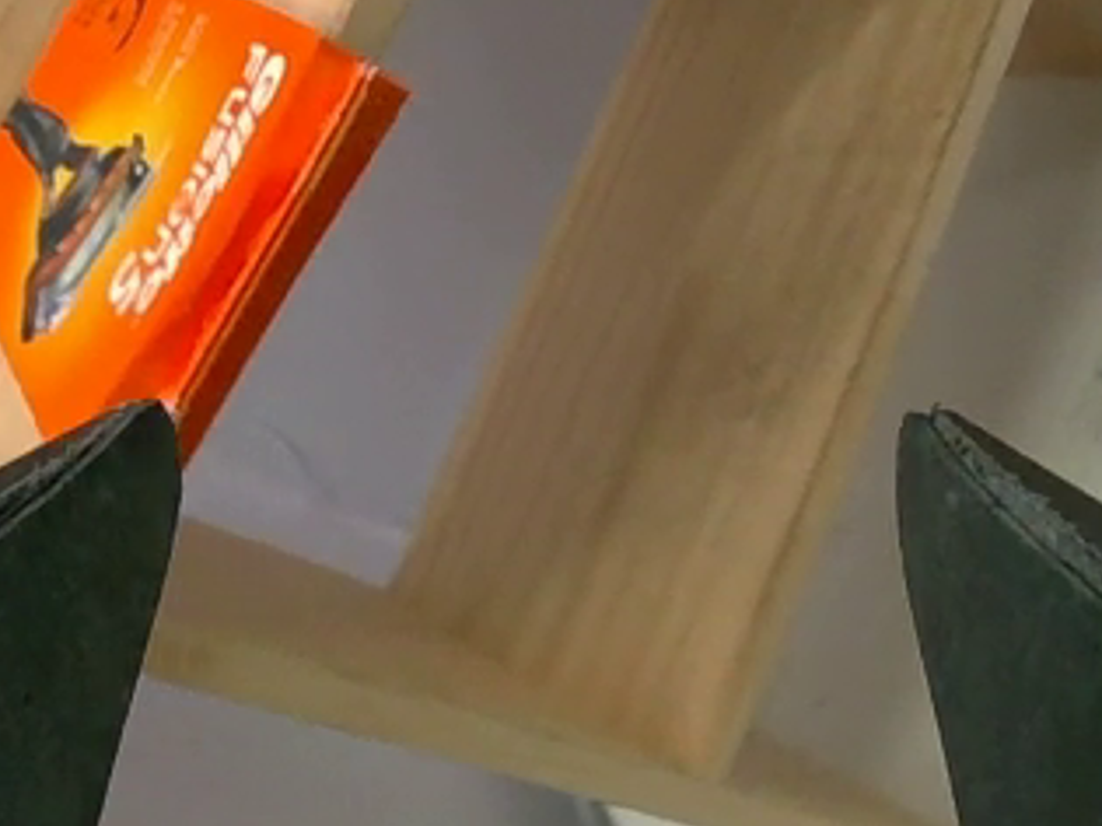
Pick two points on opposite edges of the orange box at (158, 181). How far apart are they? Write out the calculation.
True size ≈ 9.8 cm
Edge pixels: (29, 396), (265, 7)
Size in pixels = sqrt((265 - 29)^2 + (396 - 7)^2) = 455 px
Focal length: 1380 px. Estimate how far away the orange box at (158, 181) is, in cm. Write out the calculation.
Depth = focal length * true size / size in pixels = 1380 * 9.8 / 455 = 29.7 cm
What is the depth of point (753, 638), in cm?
43.6
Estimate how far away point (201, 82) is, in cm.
30.4
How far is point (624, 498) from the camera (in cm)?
50.2
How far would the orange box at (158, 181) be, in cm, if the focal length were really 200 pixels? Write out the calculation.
Depth = focal length * true size / size in pixels = 200 * 9.8 / 455 = 4.3 cm
